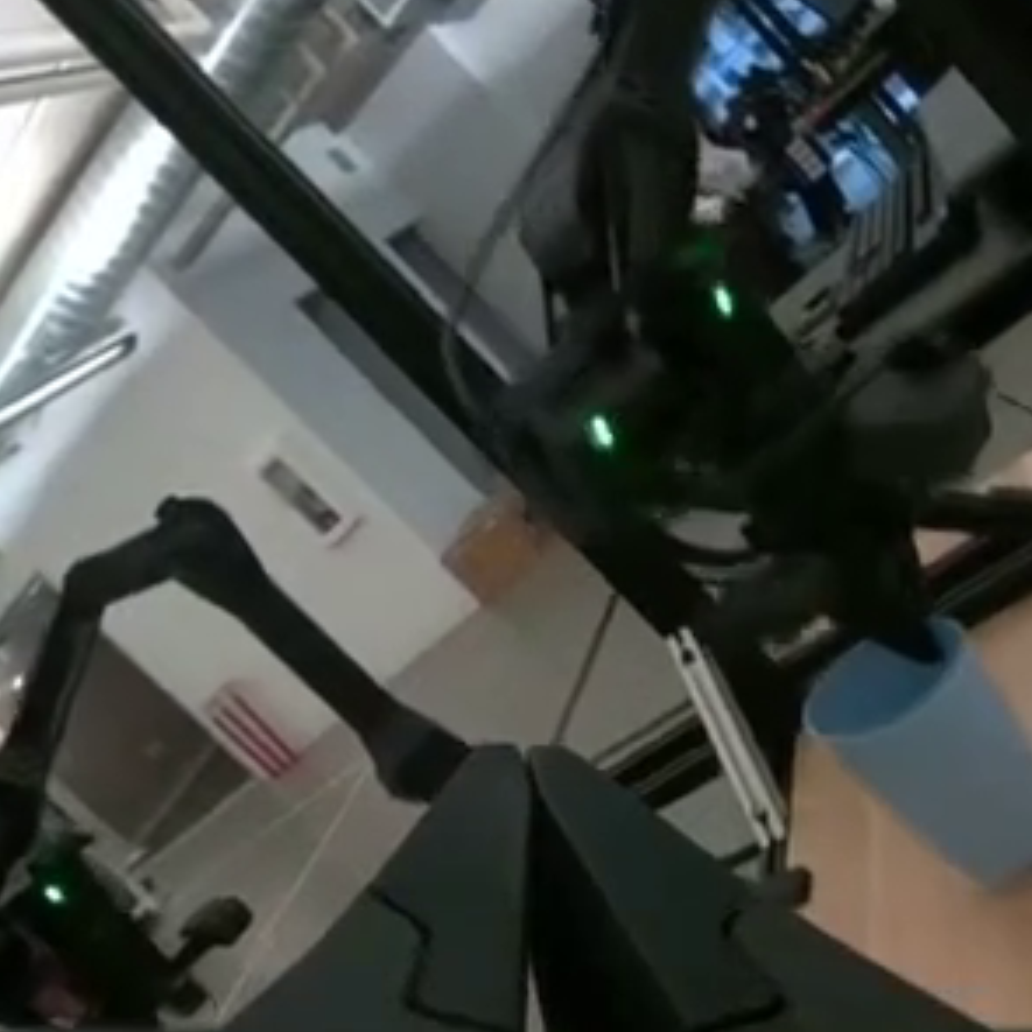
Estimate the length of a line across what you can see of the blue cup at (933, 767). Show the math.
Physical size ≈ 6.9 cm
Edges: (894, 807), (1003, 698)
Size in the image = √((1003 - 894)² + (807 - 698)²) = 154 px
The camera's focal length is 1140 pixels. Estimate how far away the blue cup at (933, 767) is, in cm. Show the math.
Depth = focal length × physical size / size in the image = 1140 × 6.9 / 154 = 51.1 cm
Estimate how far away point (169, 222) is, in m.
5.20
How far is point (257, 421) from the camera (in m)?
5.59
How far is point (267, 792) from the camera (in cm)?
566.8
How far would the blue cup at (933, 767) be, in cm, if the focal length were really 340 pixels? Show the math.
Depth = focal length × physical size / size in the image = 340 × 6.9 / 154 = 15.2 cm
